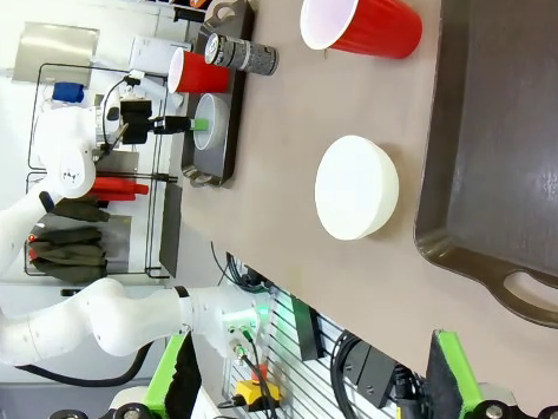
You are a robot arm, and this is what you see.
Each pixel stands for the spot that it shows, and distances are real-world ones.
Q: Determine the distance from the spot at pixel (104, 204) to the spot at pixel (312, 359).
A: 3.919 m
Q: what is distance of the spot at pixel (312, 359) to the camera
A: 0.796 m
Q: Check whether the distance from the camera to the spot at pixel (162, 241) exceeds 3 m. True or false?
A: true
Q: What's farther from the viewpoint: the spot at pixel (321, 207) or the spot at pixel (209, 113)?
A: the spot at pixel (209, 113)
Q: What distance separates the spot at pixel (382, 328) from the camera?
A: 0.457 m
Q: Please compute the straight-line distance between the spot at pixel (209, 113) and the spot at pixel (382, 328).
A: 0.546 m
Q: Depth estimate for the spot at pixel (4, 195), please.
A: 4.058 m
